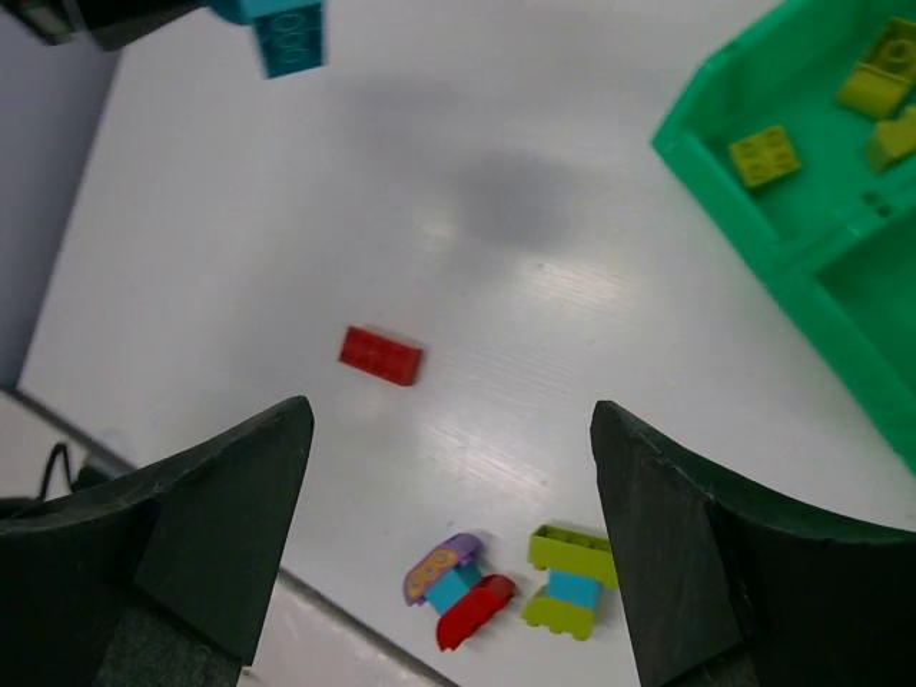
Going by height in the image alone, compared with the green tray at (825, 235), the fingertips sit lower.
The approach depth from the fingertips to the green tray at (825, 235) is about 15 cm.
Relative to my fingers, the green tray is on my right.
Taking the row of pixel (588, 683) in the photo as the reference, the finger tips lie above it.
